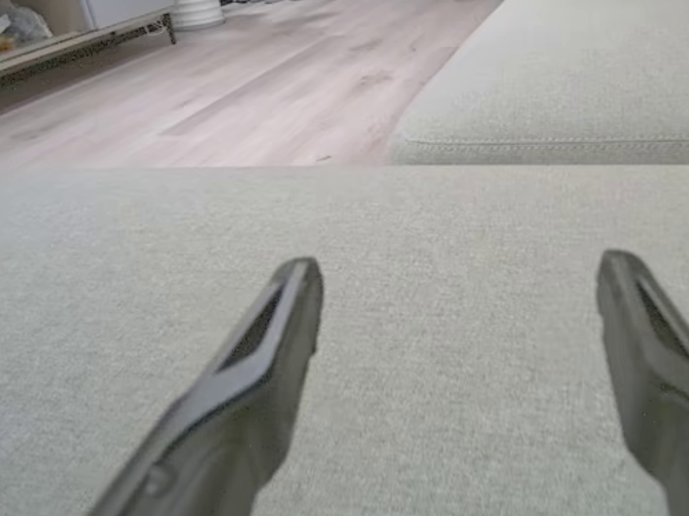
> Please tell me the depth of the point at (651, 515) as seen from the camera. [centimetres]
The range from the camera to the point at (651, 515) is 20.2 cm.
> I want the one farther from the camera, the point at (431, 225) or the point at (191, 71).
Comparing how far the point at (431, 225) and the point at (191, 71) are from the camera, the farther is the point at (191, 71).
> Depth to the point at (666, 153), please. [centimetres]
The distance between the lens and the point at (666, 153) is 57.4 cm.
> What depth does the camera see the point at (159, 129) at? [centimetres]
The depth of the point at (159, 129) is 208.4 cm.
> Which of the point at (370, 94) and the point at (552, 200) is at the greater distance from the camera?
Of the point at (370, 94) and the point at (552, 200), the one sitting further away is the point at (370, 94).
